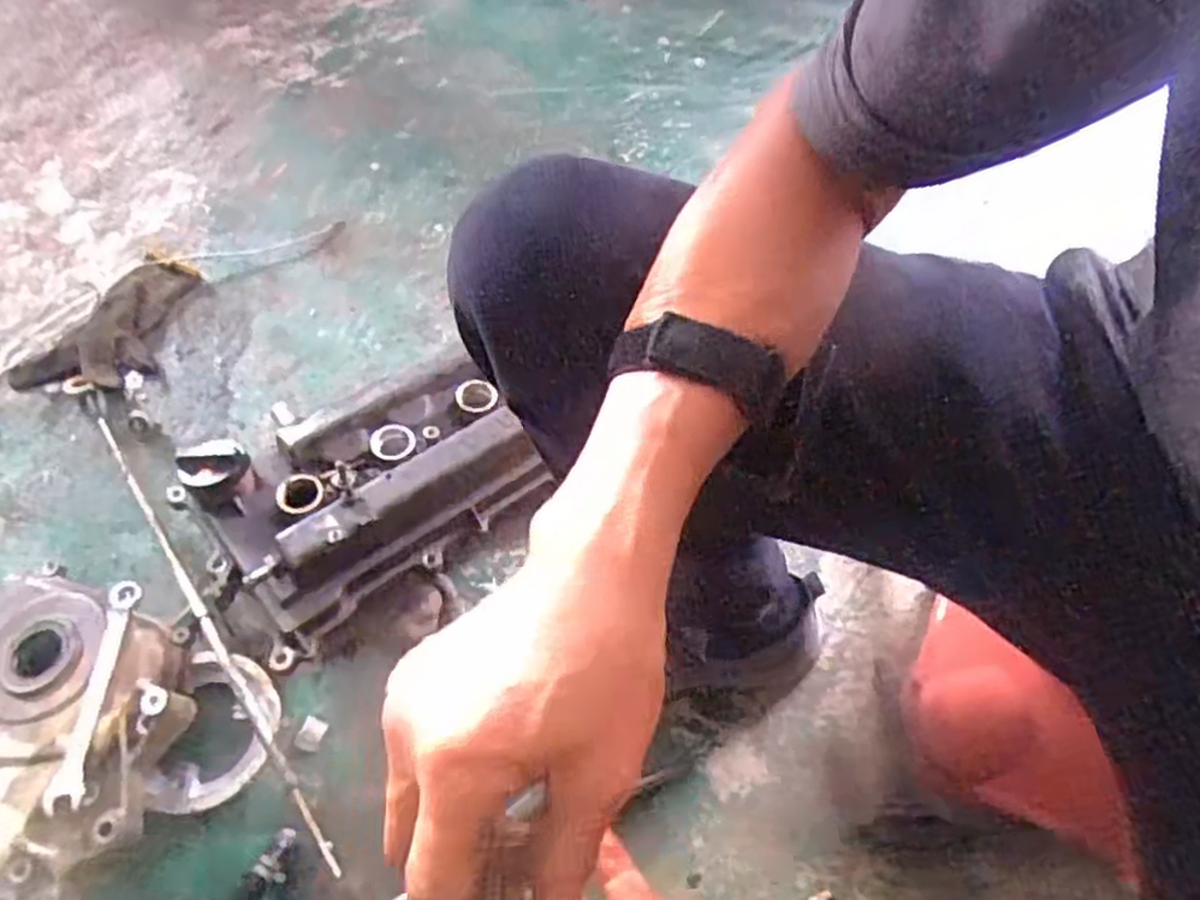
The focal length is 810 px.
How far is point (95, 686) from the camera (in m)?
0.599
